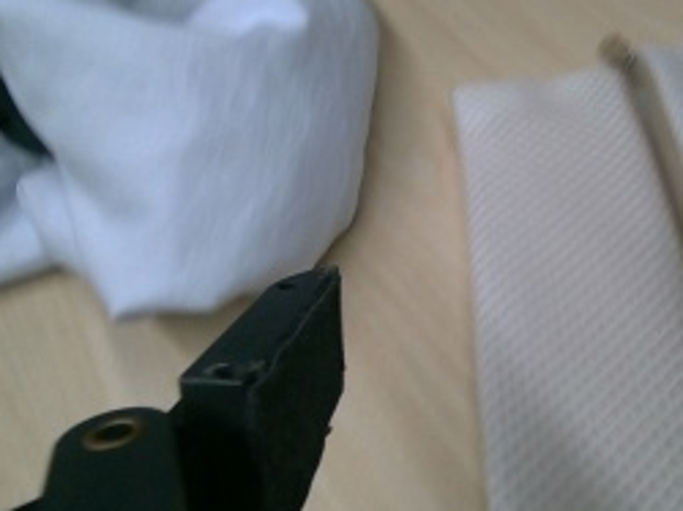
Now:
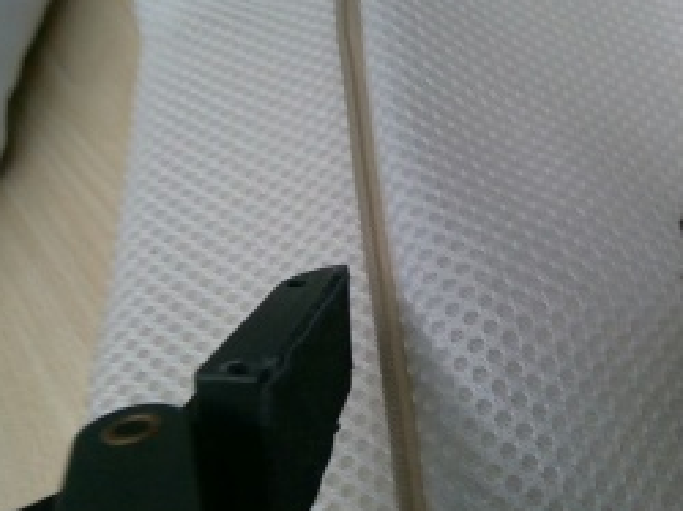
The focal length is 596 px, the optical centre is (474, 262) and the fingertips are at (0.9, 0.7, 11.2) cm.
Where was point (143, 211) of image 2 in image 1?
[484, 268]
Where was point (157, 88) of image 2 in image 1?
[479, 175]
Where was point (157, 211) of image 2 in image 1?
[495, 268]
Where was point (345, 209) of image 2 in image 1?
[655, 278]
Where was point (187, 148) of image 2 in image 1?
[509, 222]
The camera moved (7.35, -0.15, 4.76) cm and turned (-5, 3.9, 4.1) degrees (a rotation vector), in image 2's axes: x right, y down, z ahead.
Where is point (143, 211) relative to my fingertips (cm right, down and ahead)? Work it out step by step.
Match in image 1: (484, 268)
Lens distortion: small
With the camera's turn undone = (484, 268) rotated by (5, -3.9, -4.1) degrees = (442, 217)
Shift in x = 442 - 143 = 299 px
Pixels from centre = 442 - 474 = -32 px
Depth = (focal length × move right - pixels from centre × move ahead) / shift = (596 × 7.35 - (-32) × 4.76) / 299 = (4380.6 - (-152.32)) / 299 = 4532.92 / 299 = 15.2 cm
Right of the camera = (x - centre x) × depth / focal length = (143 - 474) × 15.2 / 596 = -8.4 cm
Down from the camera = (y - centre y) × depth / focal length = (211 - 262) × 15.2 / 596 = -1.3 cm
Offset = (right, down, depth) - fingertips = (-8.4, -1.3, 15.2) - (0.9, 0.7, 11.2) = (-9.3, -2.0, 4.0) cm
Between the fingers? no
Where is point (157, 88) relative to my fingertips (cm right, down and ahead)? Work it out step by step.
Match in image 1: (479, 175)
Lens distortion: small
With the camera's turn undone = (479, 175) rotated by (5, -3.9, -4.1) degrees = (430, 122)
Shift in x = 430 - 157 = 273 px
Pixels from centre = 430 - 474 = -44 px
Depth = (focal length × move right - pixels from centre × move ahead) / shift = (596 × 7.35 - (-44) × 4.76) / 273 = (4380.6 - (-209.44)) / 273 = 4590.04 / 273 = 16.8 cm
Right of the camera = (x - centre x) × depth / focal length = (157 - 474) × 16.8 / 596 = -8.9 cm
Down from the camera = (y - centre y) × depth / focal length = (88 - 262) × 16.8 / 596 = -4.9 cm
Offset = (right, down, depth) - fingertips = (-8.9, -4.9, 16.8) - (0.9, 0.7, 11.2) = (-9.8, -5.6, 5.6) cm
Between the fingers? no
